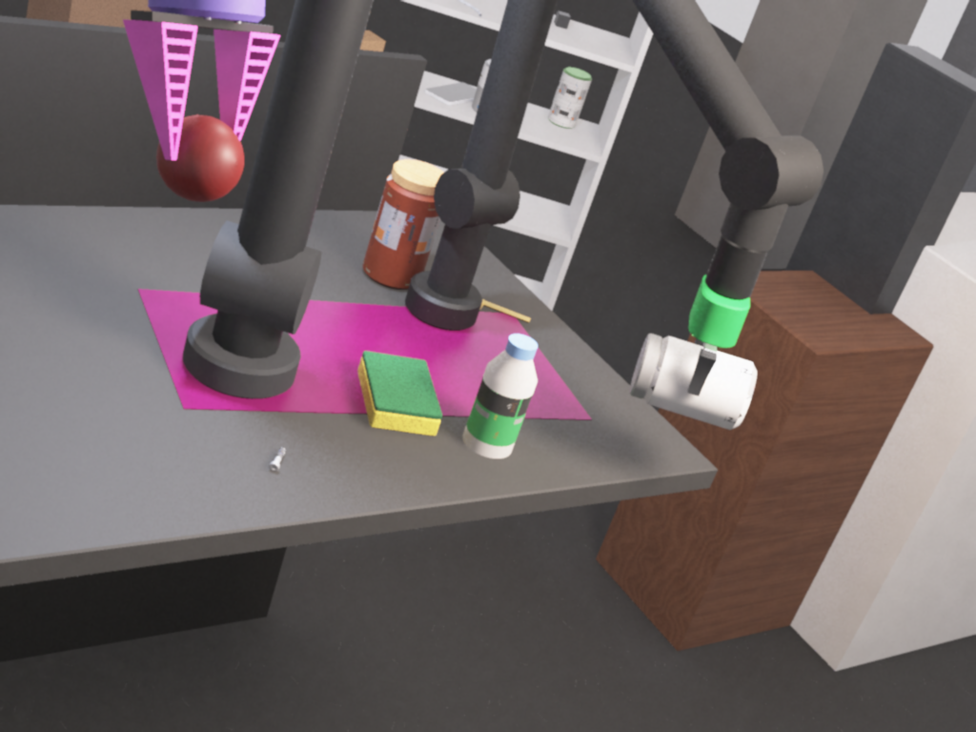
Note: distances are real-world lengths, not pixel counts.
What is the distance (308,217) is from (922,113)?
1551 millimetres

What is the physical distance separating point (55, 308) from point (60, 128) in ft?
1.35

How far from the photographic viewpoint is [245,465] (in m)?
1.33

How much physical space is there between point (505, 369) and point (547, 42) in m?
1.72

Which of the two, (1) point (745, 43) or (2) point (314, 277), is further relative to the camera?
(1) point (745, 43)

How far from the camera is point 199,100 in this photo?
1870mm

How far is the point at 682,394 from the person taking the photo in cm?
142.0

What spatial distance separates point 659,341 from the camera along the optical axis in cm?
143.4

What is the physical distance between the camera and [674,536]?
9.065 feet

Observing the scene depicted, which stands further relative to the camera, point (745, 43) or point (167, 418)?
point (745, 43)

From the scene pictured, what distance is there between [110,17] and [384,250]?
1.72 meters

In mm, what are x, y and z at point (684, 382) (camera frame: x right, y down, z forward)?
(194, 16, 1417)

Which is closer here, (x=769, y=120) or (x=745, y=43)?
(x=769, y=120)

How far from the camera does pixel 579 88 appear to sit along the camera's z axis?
3164mm

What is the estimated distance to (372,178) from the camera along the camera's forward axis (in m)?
2.09

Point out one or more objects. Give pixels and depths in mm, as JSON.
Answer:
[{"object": "bottle", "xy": [502, 399], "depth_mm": 1434}]

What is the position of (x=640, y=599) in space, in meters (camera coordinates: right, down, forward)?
(0.302, 0.465, 2.852)

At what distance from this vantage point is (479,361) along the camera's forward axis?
1.64 metres
